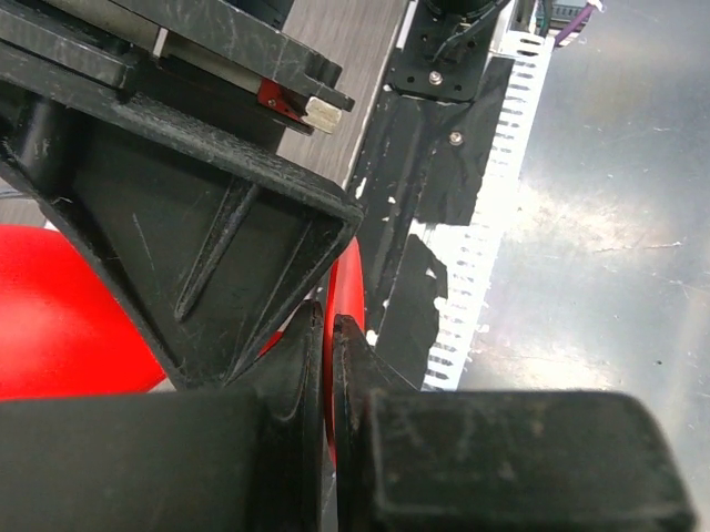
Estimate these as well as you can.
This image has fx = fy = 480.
Work out how far the spot at (557, 398) is from the spot at (399, 92). [centimetres]
Answer:
roughly 41.3 centimeters
distance the spot at (279, 350) and the spot at (204, 224)
[centimetres]
Answer:
roughly 3.4 centimeters
Please tell me whether the spot at (196, 275) or the spot at (557, 398) is farther from the camera.
Answer:
the spot at (196, 275)
I'd like to know which is nearer the camera: the spot at (279, 350) or the spot at (399, 92).
Answer:
the spot at (279, 350)
Taking depth into account, what's the distance between the spot at (196, 275) and the spot at (138, 101)? [centimetres]
Answer:
roughly 4.3 centimeters
